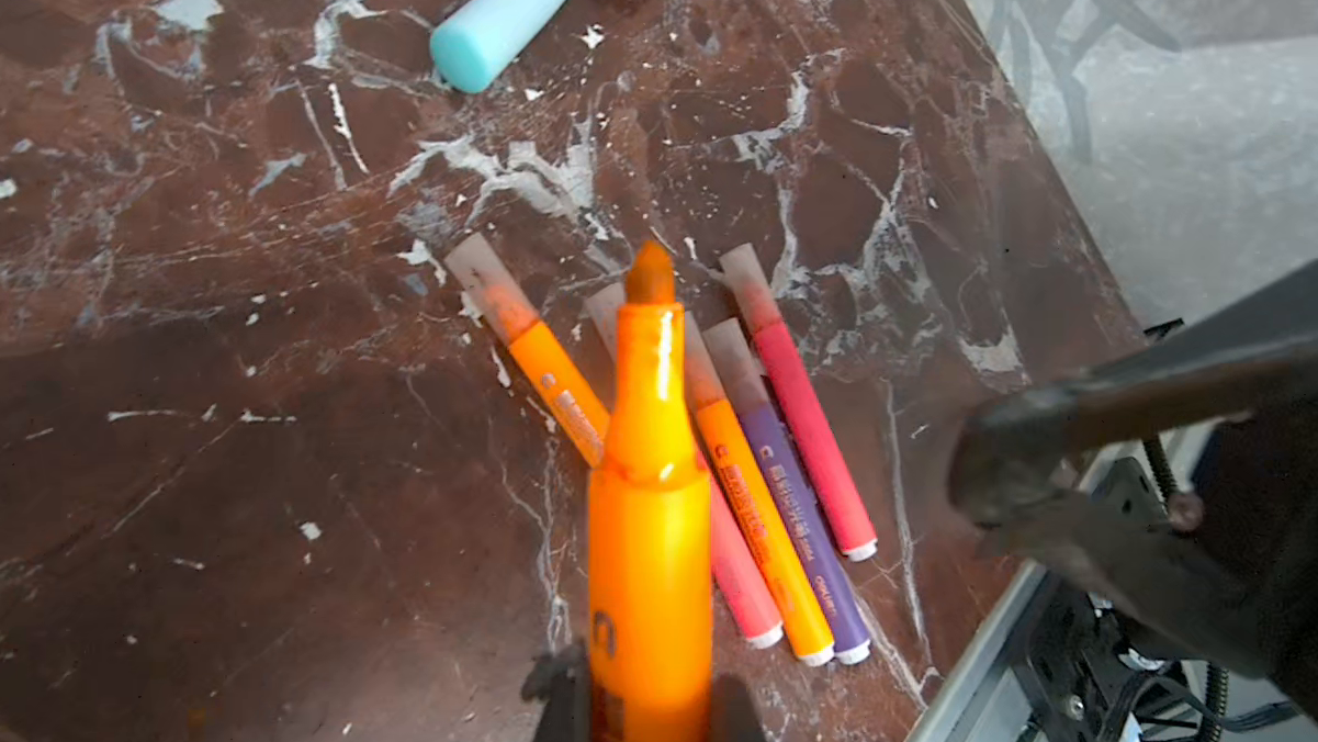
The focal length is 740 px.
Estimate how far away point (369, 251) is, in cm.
24.1
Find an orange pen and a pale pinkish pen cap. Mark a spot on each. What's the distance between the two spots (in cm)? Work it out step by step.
Orange pen: at (648, 505), depth ≈ 8.4 cm
Pale pinkish pen cap: at (494, 290), depth ≈ 25.0 cm
Offset across the image ≈ 5.9 cm
Depth offset = 25.0 − 8.4 = 16.6 cm
Straight-line distance = √(offset across the image² + depth offset²) = √(5.9² + 16.6²) = 17.6 cm
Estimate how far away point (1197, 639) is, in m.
0.125
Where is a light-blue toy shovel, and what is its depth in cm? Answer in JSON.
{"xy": [494, 24], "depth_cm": 27.3}
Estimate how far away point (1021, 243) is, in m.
0.511
